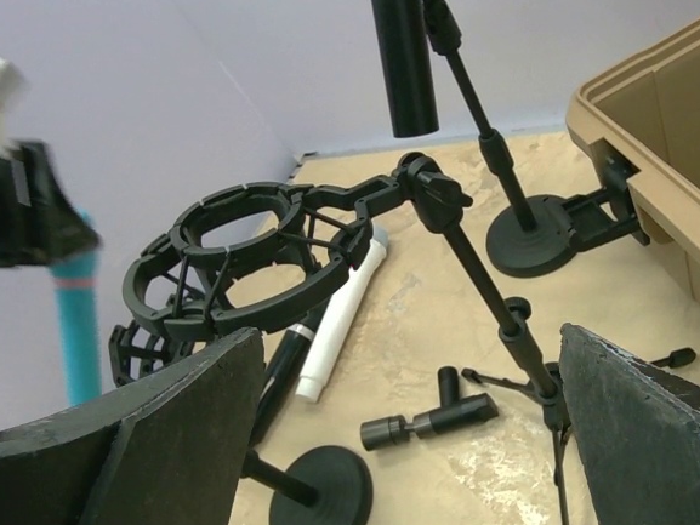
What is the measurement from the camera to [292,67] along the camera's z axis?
0.846 metres

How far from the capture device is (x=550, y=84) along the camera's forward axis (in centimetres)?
64.7

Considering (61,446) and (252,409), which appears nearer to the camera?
(61,446)

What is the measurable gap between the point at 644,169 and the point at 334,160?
0.637 meters

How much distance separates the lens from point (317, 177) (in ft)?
2.999

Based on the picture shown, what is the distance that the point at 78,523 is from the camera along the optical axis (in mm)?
70

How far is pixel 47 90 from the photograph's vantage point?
73.0cm

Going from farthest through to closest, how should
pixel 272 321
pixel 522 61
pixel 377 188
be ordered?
pixel 522 61 → pixel 377 188 → pixel 272 321

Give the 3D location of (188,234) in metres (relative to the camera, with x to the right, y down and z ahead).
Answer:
(-0.063, -0.011, 0.218)

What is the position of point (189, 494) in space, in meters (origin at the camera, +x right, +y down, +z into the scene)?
(-0.030, 0.044, 0.102)

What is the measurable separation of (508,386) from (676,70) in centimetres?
29.2

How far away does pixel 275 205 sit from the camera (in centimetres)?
23.3

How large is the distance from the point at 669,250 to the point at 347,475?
0.351 metres

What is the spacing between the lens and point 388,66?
1.248 feet

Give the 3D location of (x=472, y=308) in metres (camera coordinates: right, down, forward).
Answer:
(0.132, 0.050, 0.554)

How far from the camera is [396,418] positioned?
19.32 inches

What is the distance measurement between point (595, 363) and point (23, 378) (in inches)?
30.67

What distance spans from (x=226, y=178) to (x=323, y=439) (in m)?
0.531

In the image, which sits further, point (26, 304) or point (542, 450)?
point (26, 304)

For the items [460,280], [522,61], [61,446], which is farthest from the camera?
[522,61]

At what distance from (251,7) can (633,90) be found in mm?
579

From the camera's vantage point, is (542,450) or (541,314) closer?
(542,450)

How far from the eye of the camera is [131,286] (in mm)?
221
